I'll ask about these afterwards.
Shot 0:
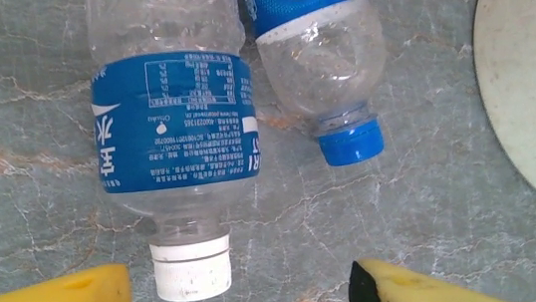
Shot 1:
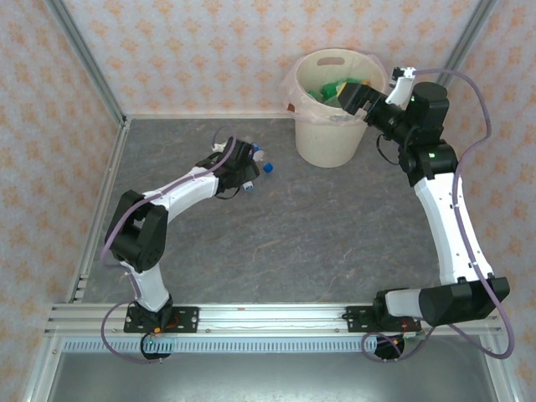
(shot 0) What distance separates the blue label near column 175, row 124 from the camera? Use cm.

12.9 cm from the camera.

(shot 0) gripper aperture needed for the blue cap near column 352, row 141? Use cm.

It measures about 1.8 cm.

